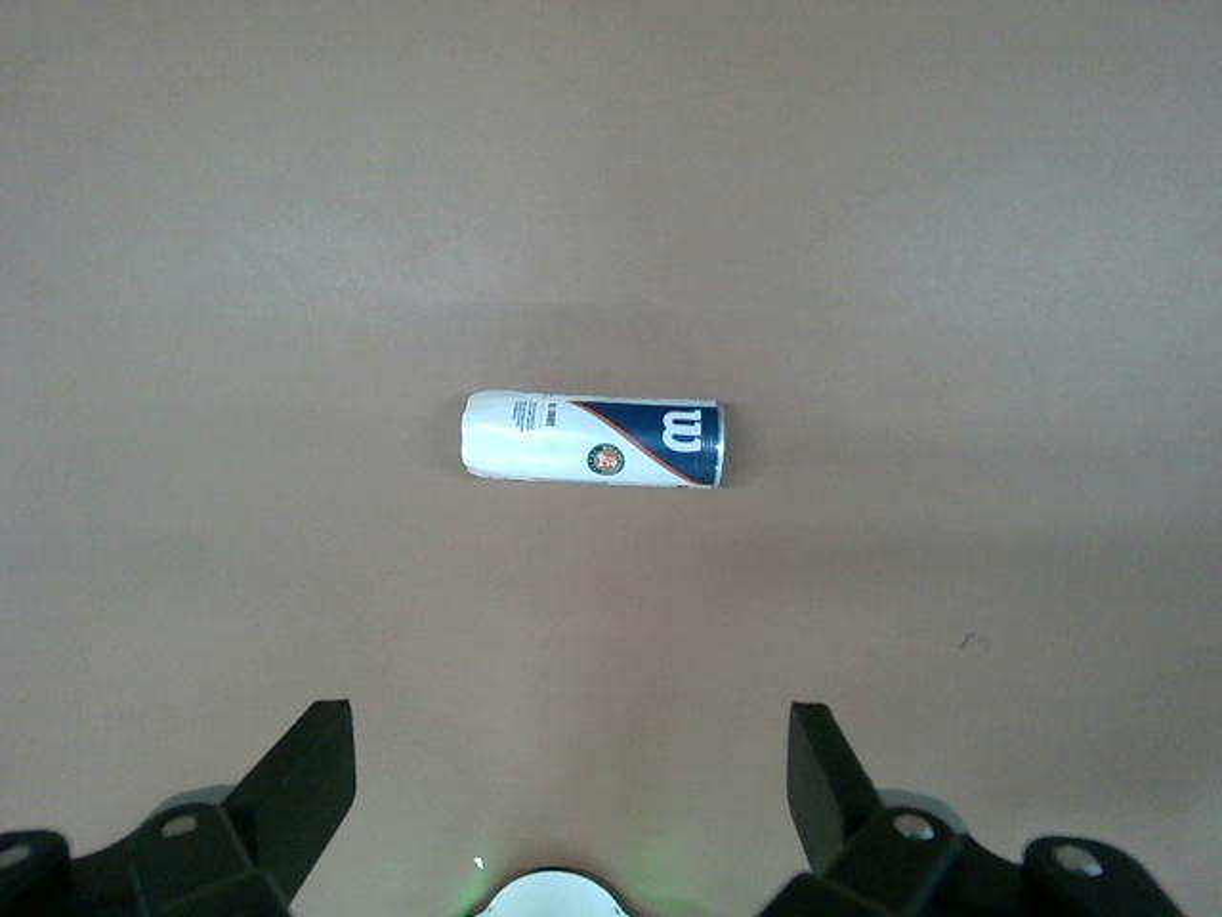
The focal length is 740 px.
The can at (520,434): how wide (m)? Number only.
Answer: 0.070
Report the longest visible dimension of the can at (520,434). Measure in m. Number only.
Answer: 0.209
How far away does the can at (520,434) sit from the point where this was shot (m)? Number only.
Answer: 0.589
